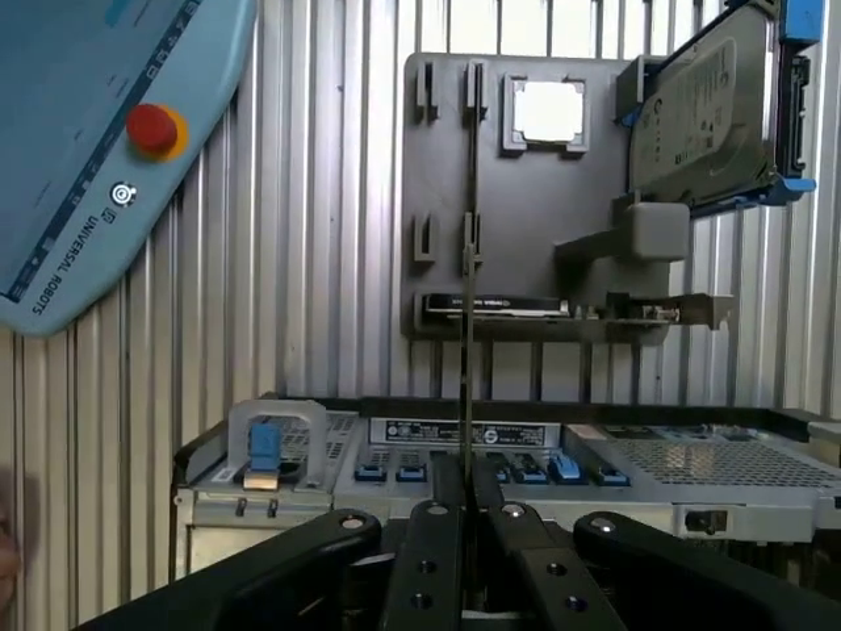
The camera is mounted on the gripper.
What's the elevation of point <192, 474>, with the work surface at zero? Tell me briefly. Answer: Its height is 163 mm.
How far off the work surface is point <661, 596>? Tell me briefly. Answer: Its height is 316 mm.
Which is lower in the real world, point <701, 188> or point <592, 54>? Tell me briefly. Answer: Point <592, 54> is lower.
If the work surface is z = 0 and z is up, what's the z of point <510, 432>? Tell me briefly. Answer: It's 17 mm up.
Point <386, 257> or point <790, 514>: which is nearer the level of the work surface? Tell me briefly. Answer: Point <386, 257> is lower.
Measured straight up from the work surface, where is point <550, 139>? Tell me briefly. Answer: It's 23 mm up.
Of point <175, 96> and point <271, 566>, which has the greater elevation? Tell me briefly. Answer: It's point <271, 566>.
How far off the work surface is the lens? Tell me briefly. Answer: The camera is at 402 mm.
